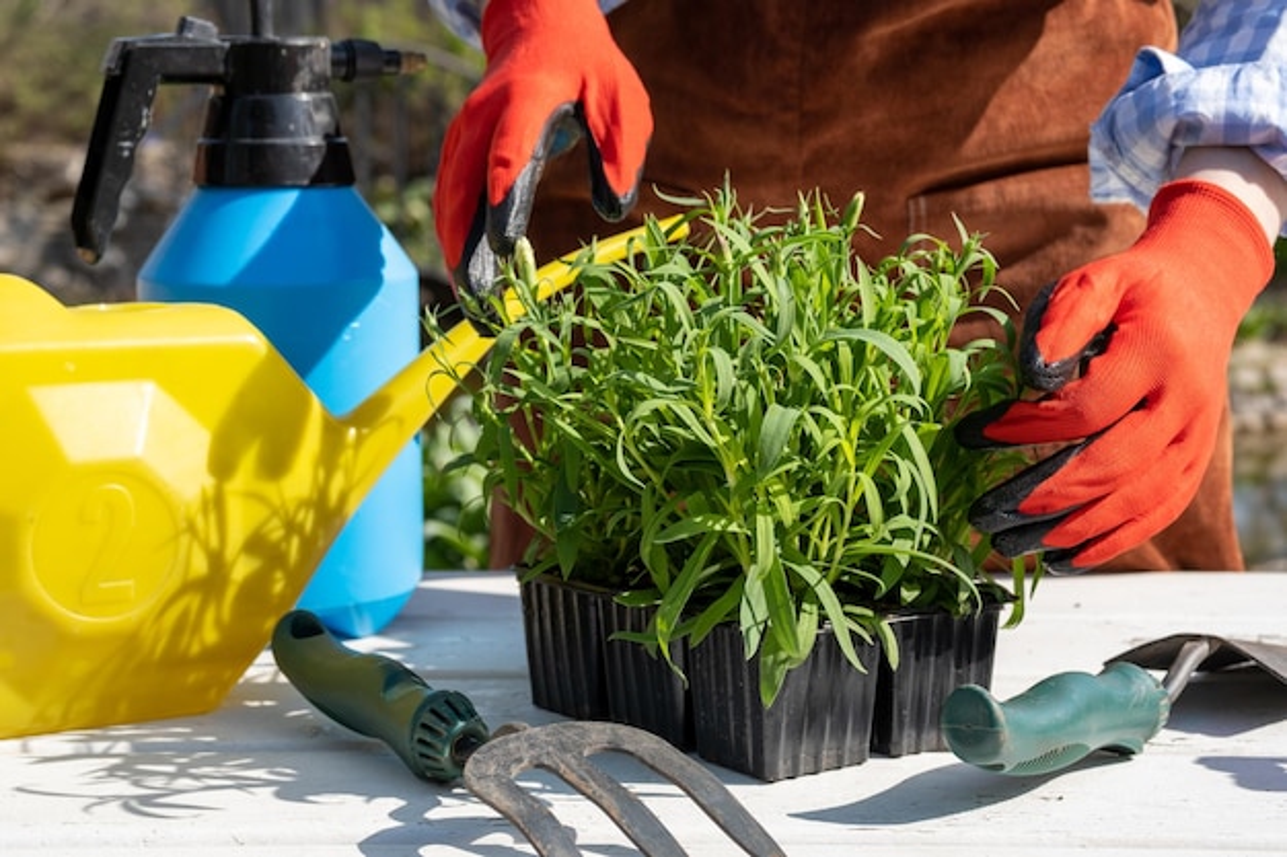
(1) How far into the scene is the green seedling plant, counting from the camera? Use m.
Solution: 1.12
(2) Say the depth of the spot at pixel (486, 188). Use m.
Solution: 1.28
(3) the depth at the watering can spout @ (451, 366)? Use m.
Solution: 1.25
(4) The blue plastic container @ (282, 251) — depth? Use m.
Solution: 1.35
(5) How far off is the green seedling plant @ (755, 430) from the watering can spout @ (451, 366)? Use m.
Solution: 0.18
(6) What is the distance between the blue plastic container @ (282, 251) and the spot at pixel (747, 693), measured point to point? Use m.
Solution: 0.34
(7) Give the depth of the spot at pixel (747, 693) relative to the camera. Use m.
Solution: 1.16
